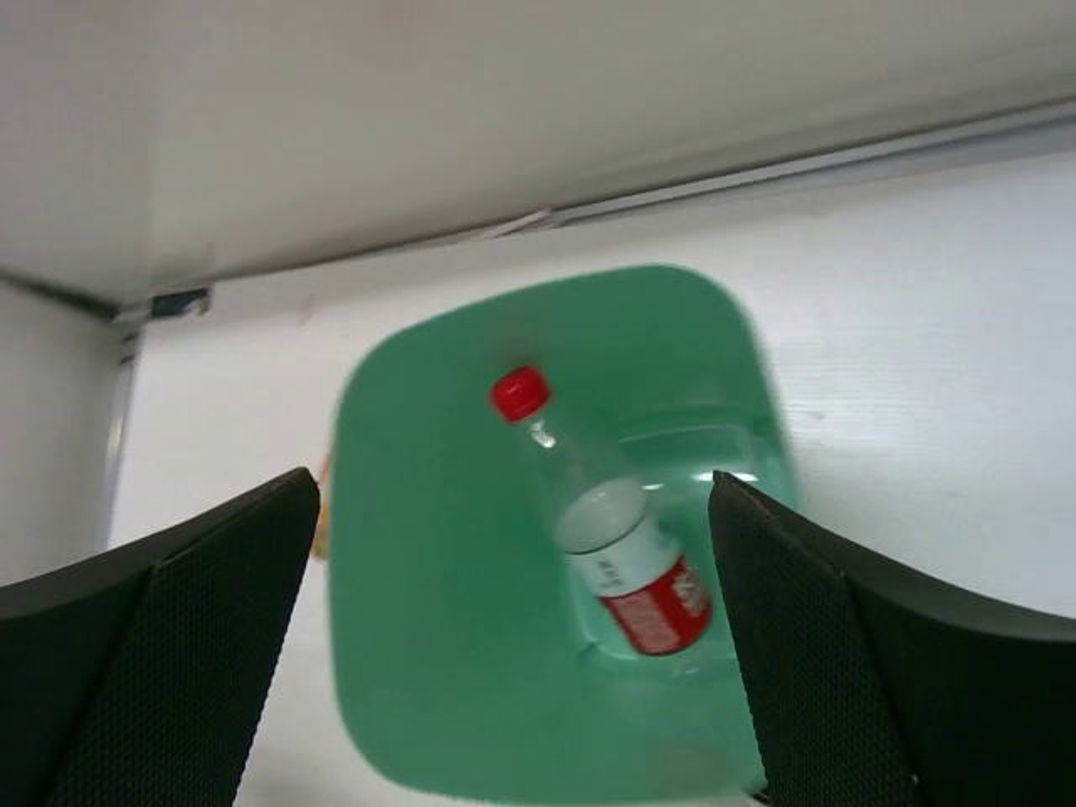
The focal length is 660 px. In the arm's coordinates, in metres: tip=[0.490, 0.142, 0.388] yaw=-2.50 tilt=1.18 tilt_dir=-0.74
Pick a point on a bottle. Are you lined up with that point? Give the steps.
Bottle: at (632, 567)
Where the gripper would land, going straight down: (743, 554)
Error right in the image ≈ -0.050 m
Error up in the image ≈ -0.011 m
Image right, in the arm's axes = (cos(yaw), sin(yaw)) = (cos(-2.50), sin(-2.50)) = (-0.801, -0.598)
Image up, in the arm's axes = (-sin(yaw), cos(yaw)) = (0.598, -0.801)
Move = error right · image right + error up · image up = -0.050 · (-0.801, -0.598) + (-0.011) · (0.598, -0.801) = (0.033, 0.039) m
Target = tip + move = (0.490, 0.142) + (0.033, 0.039) = (0.523, 0.181) m
Length of the move = √(0.033² + 0.039²) = 0.051 m
Lined up (within 0.02 m)? 0.051 ≥ 0.02, so no
